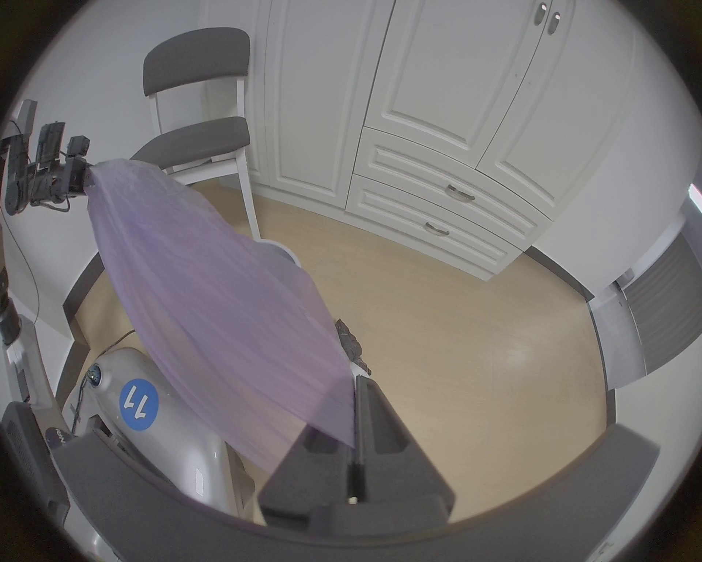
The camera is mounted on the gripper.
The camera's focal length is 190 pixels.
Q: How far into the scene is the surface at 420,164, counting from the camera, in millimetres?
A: 561 millimetres
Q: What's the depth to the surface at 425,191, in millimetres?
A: 631 millimetres
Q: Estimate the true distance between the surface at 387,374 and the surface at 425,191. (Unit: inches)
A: 25.3 inches
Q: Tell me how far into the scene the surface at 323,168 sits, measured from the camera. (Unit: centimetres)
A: 68.7 centimetres
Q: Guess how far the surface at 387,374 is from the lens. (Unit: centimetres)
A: 54.5 centimetres
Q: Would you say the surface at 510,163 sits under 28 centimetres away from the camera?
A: no
